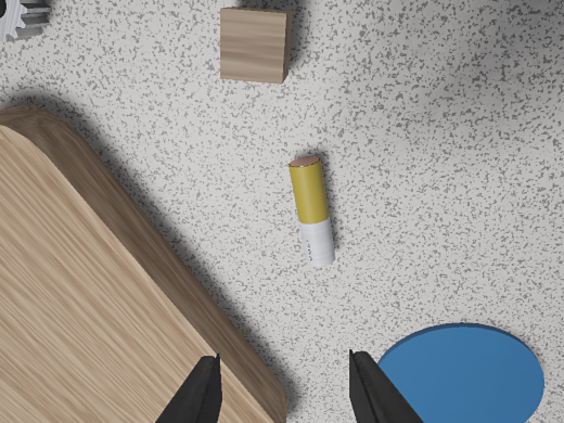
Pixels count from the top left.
The tray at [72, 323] lies roughly 196 mm from the fingertips.
From the fingertips, the distance to the cube comes to 117 mm.
Relative to the end effector, the battery falls on the right.
The distance from the camera to the battery is 203 mm.
For the fingertips to be even with the coaster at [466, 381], the arm must advance 127 mm.
Among pixel [9, 74] and pixel [177, 77], the end effector's fingertips are closer to pixel [177, 77].
